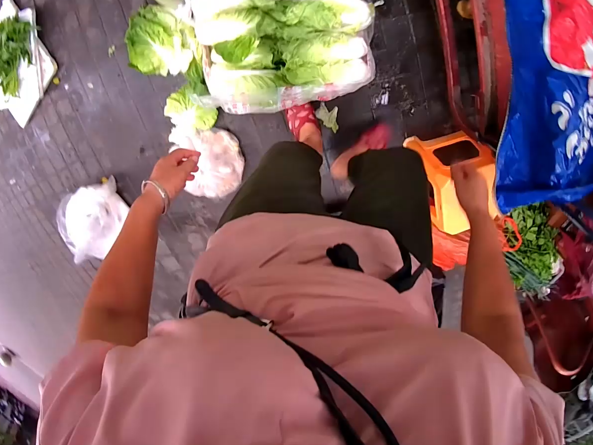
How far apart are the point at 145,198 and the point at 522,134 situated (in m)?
0.808

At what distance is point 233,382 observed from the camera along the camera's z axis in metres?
0.145

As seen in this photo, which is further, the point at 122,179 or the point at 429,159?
the point at 122,179

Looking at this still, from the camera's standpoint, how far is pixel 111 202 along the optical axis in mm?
1128

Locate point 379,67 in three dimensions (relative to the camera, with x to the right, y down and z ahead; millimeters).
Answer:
(284, -510, 900)

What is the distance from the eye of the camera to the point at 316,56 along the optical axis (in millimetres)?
744

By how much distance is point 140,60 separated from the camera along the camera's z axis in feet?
2.689

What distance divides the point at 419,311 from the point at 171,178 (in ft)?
1.291

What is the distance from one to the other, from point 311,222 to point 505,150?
0.559 metres

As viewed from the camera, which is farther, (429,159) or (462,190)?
(429,159)

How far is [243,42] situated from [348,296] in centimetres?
73.2

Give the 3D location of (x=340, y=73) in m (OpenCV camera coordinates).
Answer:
(0.121, -0.400, 0.753)

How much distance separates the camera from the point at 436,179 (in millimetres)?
877

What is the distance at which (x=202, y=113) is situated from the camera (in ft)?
3.220

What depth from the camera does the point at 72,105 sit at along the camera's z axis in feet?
3.061

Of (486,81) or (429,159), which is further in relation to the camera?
(429,159)

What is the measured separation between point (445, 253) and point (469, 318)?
36.26 inches

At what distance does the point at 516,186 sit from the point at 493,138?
0.198 m

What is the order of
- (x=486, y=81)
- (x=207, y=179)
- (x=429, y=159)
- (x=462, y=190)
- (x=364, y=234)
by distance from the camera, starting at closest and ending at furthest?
(x=364, y=234)
(x=462, y=190)
(x=486, y=81)
(x=429, y=159)
(x=207, y=179)

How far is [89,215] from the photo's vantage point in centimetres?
101.8

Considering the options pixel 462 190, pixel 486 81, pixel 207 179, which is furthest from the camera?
pixel 207 179

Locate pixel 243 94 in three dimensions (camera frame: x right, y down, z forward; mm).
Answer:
(-138, -332, 741)

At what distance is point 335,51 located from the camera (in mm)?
740
